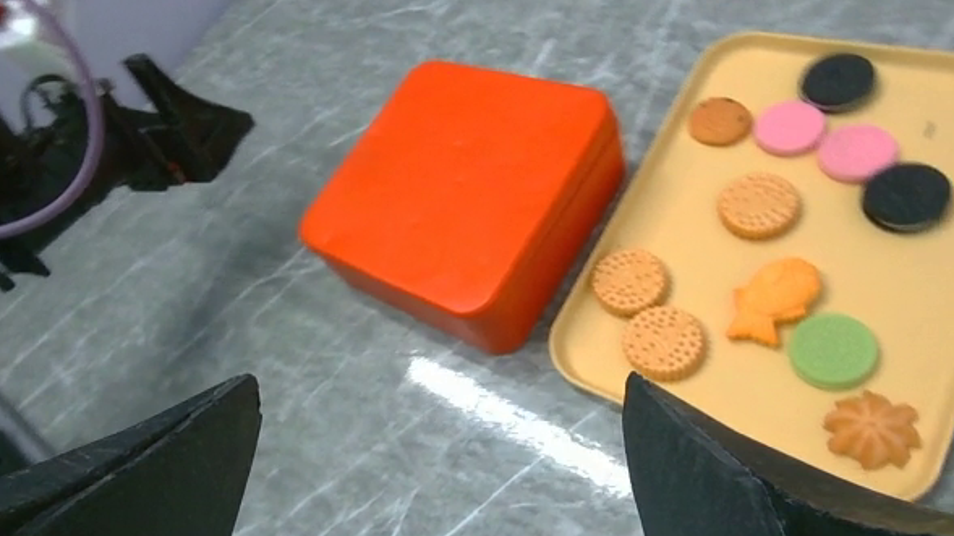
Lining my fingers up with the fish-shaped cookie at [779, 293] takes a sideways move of 195 mm right.
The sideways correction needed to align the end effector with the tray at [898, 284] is 261 mm right.
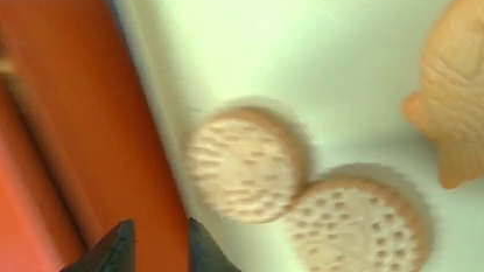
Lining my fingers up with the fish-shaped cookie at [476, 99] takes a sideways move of 87 mm right.
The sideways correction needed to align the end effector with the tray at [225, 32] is 24 mm right.
